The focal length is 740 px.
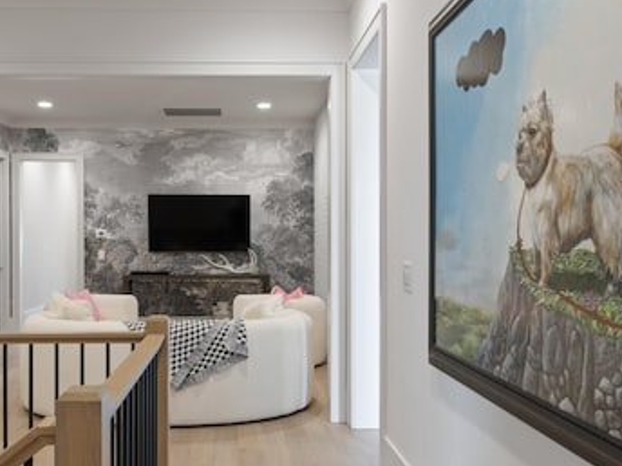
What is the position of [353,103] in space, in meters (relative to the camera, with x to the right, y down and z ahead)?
(0.25, -0.79, 4.55)

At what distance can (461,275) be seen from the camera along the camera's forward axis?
7.62 feet

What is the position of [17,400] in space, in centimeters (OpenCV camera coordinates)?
(-209, 119, 504)

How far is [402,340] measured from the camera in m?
3.25

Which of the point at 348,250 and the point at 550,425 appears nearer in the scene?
the point at 550,425

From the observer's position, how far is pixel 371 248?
179 inches

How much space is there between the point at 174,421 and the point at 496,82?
10.4ft

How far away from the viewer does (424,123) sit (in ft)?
9.40

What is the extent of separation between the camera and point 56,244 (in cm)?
980

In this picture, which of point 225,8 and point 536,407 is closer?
point 536,407

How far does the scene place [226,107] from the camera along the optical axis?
25.2ft

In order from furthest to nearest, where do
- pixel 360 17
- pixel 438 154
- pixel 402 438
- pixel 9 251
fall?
pixel 9 251 > pixel 360 17 > pixel 402 438 > pixel 438 154

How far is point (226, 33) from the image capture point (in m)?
4.67

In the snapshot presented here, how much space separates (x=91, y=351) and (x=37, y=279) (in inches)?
215

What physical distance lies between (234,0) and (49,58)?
1223 millimetres

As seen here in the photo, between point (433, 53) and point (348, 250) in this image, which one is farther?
point (348, 250)

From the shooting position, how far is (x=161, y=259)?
8459mm

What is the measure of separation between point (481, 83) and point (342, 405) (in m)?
2.95

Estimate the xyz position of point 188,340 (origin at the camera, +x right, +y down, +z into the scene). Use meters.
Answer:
(-0.76, 0.67, 4.49)

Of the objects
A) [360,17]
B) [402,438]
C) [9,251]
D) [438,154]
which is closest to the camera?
[438,154]

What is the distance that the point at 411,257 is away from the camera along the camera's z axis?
3049 millimetres

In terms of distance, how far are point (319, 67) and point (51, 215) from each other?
6.23 meters

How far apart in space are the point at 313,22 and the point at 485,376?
3165 millimetres
